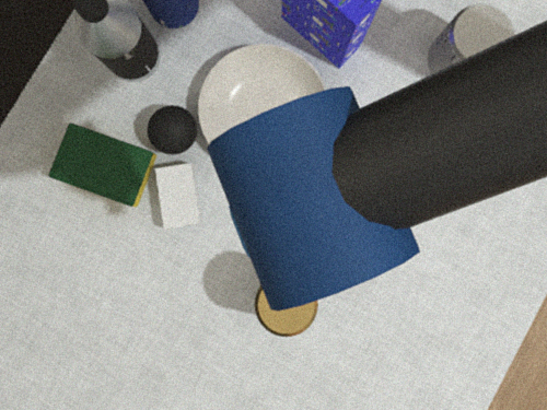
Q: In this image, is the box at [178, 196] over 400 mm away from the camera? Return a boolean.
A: True
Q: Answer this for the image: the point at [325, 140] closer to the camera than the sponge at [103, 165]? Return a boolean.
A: True
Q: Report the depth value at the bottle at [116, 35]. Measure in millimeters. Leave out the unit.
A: 647
